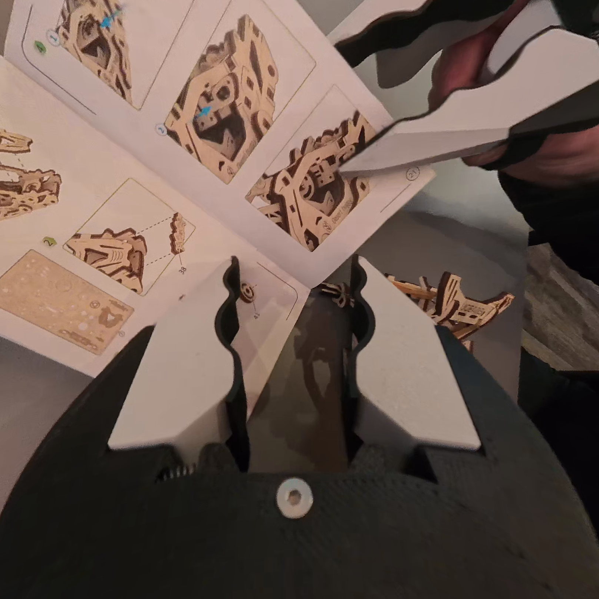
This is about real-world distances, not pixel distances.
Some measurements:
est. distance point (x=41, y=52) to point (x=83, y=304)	10.0 cm
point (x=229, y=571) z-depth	4.3 cm
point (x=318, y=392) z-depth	17.3 cm
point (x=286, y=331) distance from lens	16.7 cm
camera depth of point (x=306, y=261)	16.7 cm
